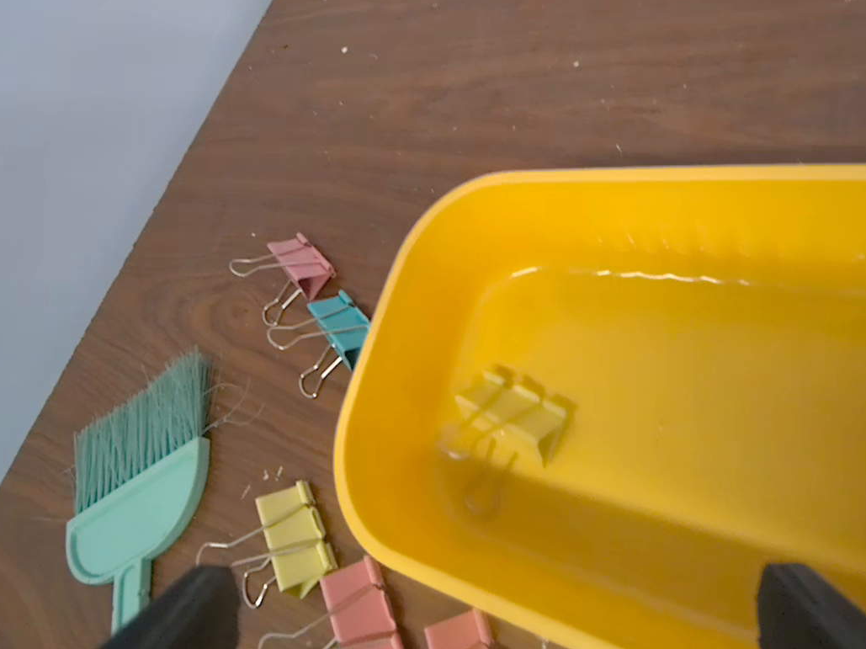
Is the yellow storage box at 777,397 beyond where the jaws end up after a 200 millimetres advance along their pointing direction?

no

For the next grasp on the yellow storage box at 777,397, shift left or shift right? Reply in plain English.

My answer: right.

